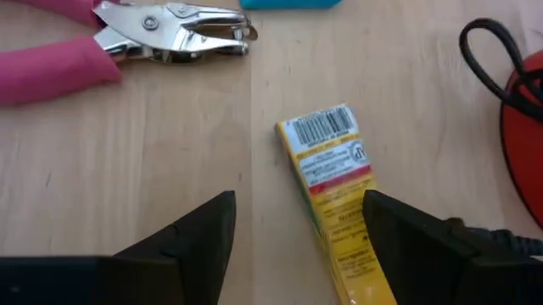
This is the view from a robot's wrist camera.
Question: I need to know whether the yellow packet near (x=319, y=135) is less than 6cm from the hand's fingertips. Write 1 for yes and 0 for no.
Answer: 1

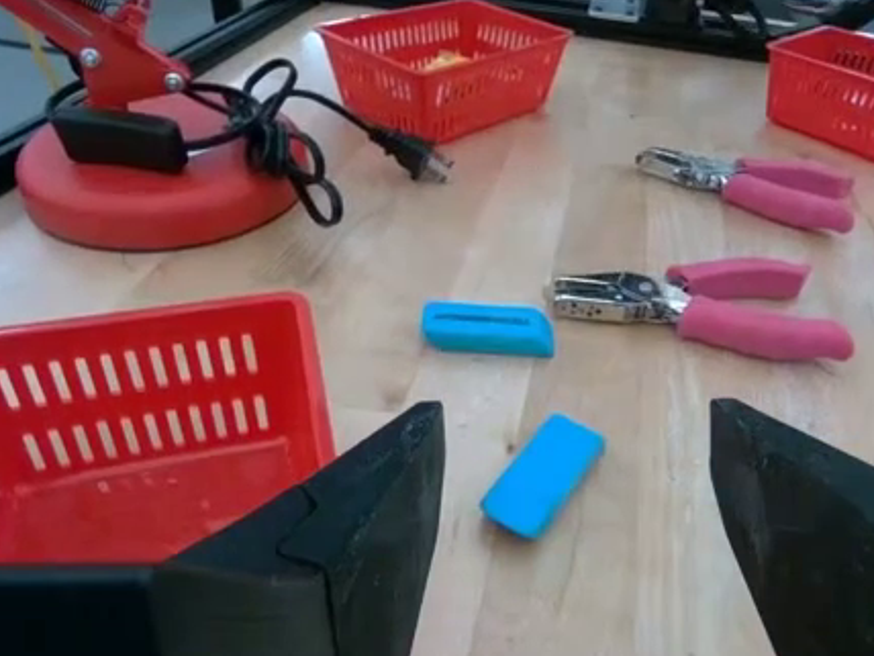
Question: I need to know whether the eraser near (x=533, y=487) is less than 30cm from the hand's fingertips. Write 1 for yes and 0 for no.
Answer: 1

